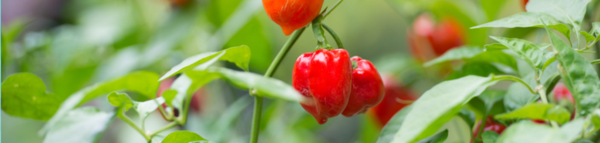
> I'd like the distance from the camera to the spot at 477,65.
roughly 32.7cm
> how far away is the curved stem @ 514,79 from the camera in this shot
roughly 22.9cm
> Does the ripe red pepper @ 323,81 sit beyond the 20cm mark from the camera? Reply YES or NO.
YES
> what depth is the spot at 149,82 at
roughly 32.1cm
> The spot at 140,79: how much farther than the spot at 329,88?
roughly 7.8cm
> For the log: distance between the spot at 149,82 and the ripe red pepper @ 323,81?
roughly 14.5cm
